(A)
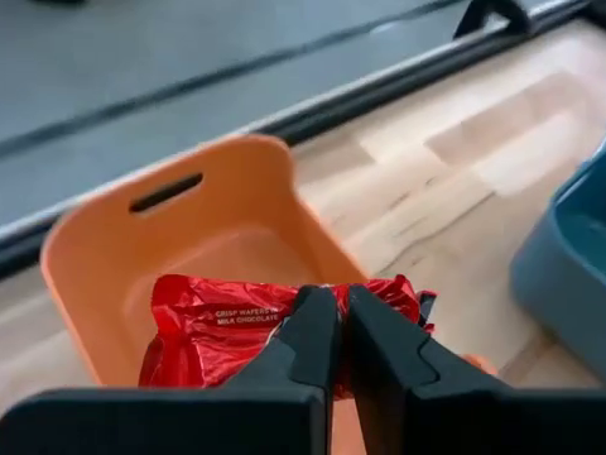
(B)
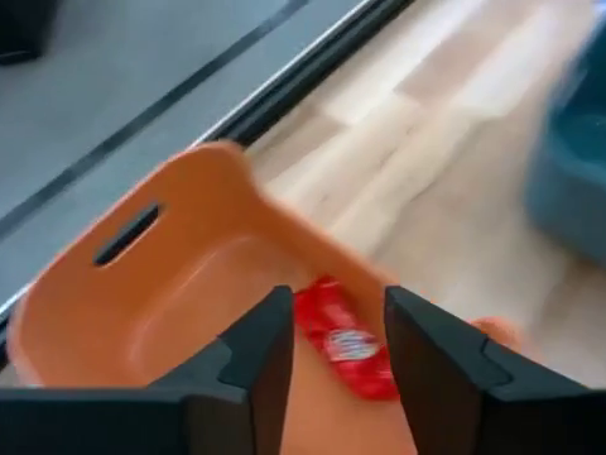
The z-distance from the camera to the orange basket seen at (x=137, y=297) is 0.240 m.
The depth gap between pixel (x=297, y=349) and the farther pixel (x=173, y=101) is 1.327 m.
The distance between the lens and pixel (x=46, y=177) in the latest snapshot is 1.439 m.
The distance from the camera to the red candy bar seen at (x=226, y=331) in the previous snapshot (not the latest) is 0.113 m.
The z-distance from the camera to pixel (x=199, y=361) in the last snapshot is 0.066 m.
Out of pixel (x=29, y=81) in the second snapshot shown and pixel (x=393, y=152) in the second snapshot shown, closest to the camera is pixel (x=393, y=152) in the second snapshot shown.
